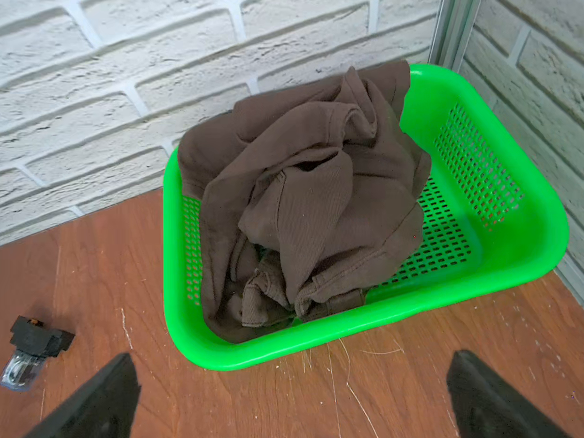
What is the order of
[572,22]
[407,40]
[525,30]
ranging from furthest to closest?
[407,40] → [525,30] → [572,22]

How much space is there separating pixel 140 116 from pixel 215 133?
0.11 meters

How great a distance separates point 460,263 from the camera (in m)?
0.36

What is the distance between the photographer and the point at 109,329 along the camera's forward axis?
1.358ft

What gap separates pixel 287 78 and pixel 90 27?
0.752 ft

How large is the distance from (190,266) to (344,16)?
33.5 centimetres

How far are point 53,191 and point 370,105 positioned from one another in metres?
0.45

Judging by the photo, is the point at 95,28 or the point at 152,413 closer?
the point at 95,28

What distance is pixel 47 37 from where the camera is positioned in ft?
1.01

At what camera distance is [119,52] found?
0.34 m

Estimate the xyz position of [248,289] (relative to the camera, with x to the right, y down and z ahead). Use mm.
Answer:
(-41, 62, 312)

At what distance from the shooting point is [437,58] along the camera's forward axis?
1.465 feet

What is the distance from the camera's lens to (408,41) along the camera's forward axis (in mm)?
432

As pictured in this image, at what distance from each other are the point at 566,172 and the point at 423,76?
0.19m

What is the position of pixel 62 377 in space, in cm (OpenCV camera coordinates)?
(-27.3, 17.4, 39.9)

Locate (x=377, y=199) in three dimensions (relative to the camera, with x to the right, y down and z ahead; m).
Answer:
(0.087, -0.020, 0.318)

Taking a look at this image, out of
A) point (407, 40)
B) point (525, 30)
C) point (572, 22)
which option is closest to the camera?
point (572, 22)

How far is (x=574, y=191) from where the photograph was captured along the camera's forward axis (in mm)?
346

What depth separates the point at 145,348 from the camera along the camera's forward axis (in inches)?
15.51

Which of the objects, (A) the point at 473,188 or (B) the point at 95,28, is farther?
(A) the point at 473,188

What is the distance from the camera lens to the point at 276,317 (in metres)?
0.32

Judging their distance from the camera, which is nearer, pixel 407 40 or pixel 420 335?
pixel 420 335

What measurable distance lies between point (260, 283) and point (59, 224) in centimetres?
39.0
